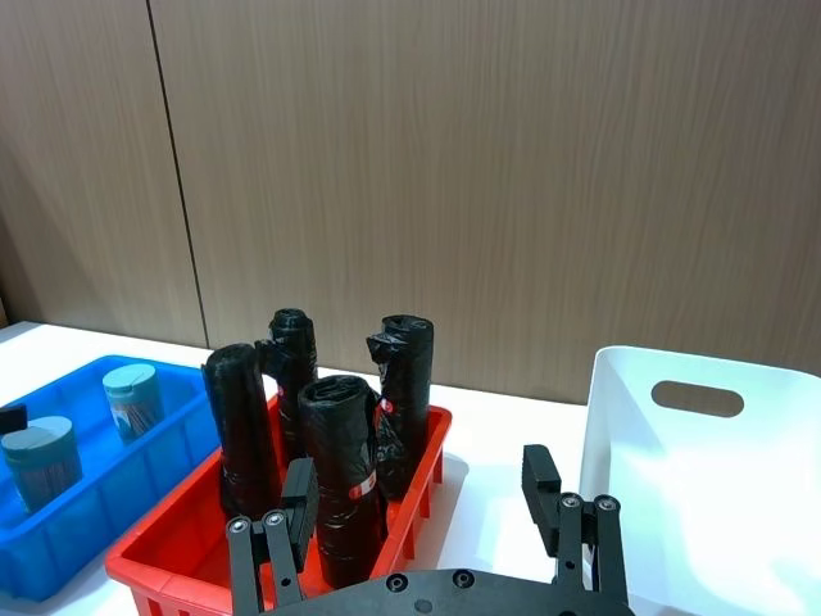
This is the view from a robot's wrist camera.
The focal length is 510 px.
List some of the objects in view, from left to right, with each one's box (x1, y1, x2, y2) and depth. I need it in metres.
blue plastic tray: [0, 355, 218, 601]; 0.355 m
container with teal lid: [0, 416, 82, 512]; 0.407 m
container with teal lid: [103, 363, 164, 443]; 0.496 m
red plastic basket: [105, 407, 452, 616]; 0.365 m
black plastic bag roll: [201, 344, 281, 520]; 0.394 m
black plastic bag roll: [258, 308, 317, 462]; 0.449 m
black plastic bag roll: [299, 376, 384, 588]; 0.316 m
black plastic bag roll: [367, 316, 434, 501]; 0.419 m
white plastic bin: [581, 346, 821, 616]; 0.440 m

